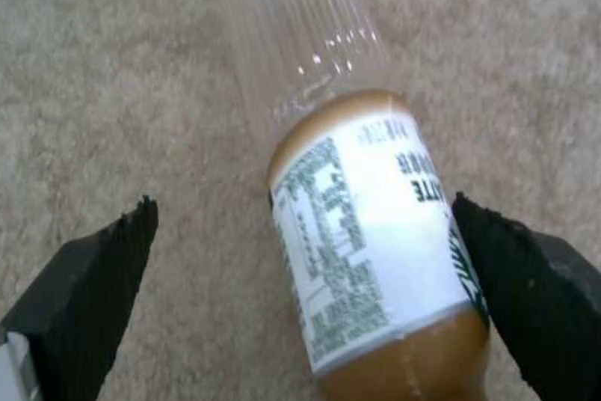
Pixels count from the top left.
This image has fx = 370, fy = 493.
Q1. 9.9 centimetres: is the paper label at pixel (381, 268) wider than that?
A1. No.

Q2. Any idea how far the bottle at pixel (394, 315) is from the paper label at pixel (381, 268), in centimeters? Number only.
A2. 1.0

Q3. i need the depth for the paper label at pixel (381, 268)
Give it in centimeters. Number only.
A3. 9.8

